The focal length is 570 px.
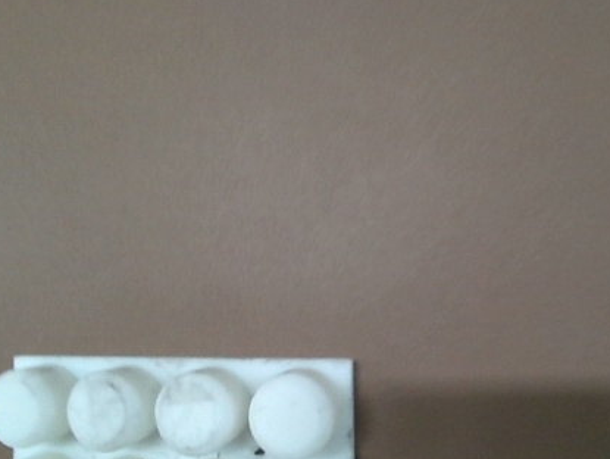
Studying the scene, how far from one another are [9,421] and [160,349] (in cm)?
5.4

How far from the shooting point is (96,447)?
187 millimetres

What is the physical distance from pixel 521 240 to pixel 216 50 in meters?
0.128

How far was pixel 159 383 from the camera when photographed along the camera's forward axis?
0.198 m

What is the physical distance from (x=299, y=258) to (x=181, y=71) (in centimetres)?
8.4

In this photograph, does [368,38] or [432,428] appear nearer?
[432,428]

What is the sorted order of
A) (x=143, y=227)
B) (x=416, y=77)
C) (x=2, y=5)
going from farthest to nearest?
(x=2, y=5), (x=143, y=227), (x=416, y=77)

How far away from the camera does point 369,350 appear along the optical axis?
0.607ft

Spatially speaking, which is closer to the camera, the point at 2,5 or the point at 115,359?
the point at 115,359

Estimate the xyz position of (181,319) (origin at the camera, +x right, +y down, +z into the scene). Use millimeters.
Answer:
(-44, 33, 205)

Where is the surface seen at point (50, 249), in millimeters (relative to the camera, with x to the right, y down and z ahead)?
(-97, 8, 224)

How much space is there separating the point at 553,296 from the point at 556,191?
3.3cm

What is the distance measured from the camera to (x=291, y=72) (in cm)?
20.7

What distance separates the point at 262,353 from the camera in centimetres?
19.5

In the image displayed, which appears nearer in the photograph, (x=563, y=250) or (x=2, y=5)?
(x=563, y=250)

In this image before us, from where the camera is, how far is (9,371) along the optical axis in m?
0.202

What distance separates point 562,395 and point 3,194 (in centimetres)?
21.9

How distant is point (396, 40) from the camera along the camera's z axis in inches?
7.80

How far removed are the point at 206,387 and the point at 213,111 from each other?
99mm

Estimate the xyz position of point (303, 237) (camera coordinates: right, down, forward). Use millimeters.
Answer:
(0, 3, 197)

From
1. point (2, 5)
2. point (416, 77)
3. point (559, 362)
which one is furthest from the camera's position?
point (2, 5)

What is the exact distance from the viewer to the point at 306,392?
0.176 m

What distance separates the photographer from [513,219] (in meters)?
0.178
